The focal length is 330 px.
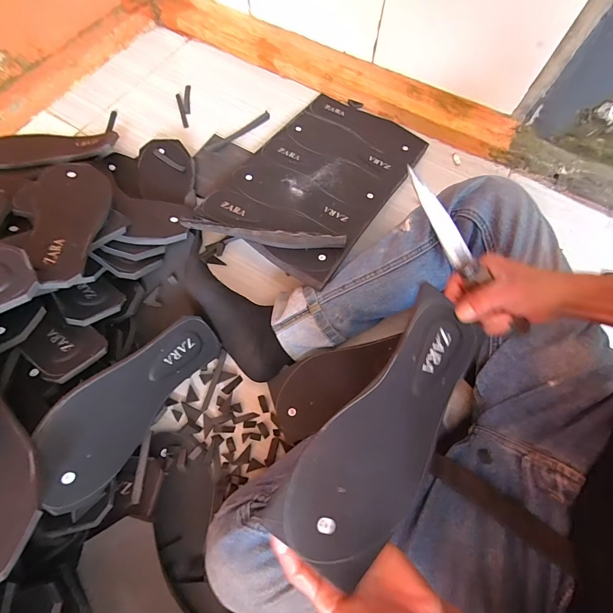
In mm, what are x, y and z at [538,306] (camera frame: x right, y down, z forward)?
(222, 0, 320)

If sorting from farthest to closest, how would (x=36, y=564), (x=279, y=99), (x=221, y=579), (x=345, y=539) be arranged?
(x=279, y=99), (x=36, y=564), (x=221, y=579), (x=345, y=539)

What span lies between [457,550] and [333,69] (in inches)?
34.07

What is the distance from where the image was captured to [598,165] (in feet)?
2.077

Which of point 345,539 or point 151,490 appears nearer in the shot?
point 345,539

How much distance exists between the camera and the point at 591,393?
37.9cm

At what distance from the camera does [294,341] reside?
0.486 metres

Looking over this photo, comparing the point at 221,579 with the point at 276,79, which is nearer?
the point at 221,579

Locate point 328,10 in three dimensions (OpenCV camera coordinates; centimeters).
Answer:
(5.8, -78.2, 88.1)

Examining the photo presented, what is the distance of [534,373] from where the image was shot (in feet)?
1.289

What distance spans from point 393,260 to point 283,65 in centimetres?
58.1

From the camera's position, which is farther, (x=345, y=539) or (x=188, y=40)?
(x=188, y=40)

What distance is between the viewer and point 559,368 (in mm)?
388

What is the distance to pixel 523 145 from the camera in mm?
655

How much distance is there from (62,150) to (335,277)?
1.891 ft

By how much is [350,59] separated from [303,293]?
56.6 centimetres

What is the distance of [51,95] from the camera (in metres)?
0.696

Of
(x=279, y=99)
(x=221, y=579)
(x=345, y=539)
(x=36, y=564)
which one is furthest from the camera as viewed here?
(x=279, y=99)

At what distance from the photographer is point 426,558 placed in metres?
0.330

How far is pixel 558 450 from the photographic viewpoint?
0.341 m

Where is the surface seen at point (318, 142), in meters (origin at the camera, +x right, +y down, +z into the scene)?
(0.024, -0.326, 0.663)

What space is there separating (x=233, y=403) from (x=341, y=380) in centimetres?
16.6

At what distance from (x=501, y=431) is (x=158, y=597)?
1.372 feet
